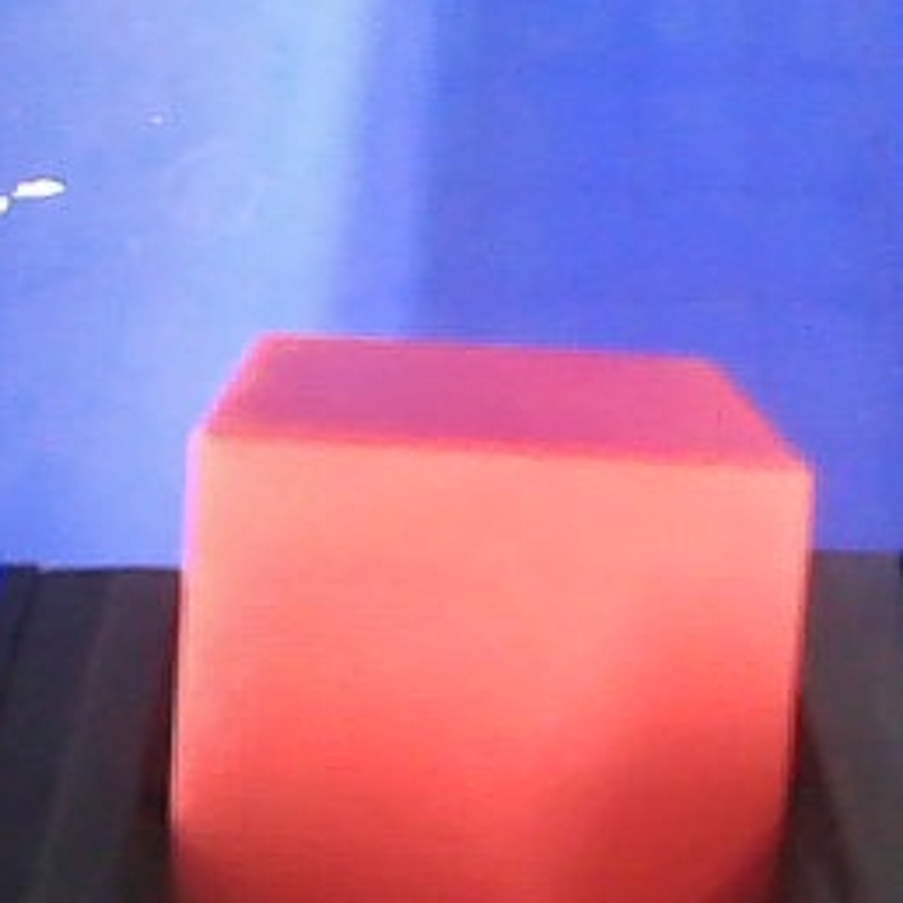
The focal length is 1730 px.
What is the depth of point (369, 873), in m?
0.089
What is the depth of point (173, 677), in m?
0.099
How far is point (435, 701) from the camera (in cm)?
8.9
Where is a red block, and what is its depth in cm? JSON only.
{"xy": [502, 582], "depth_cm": 8.9}
